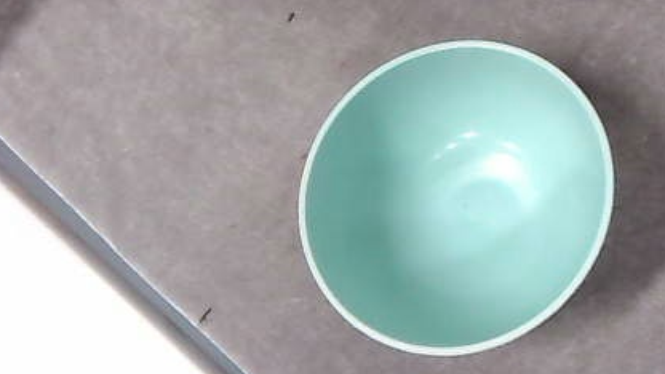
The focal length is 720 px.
For the teal bowl, the width is 4.9 in.
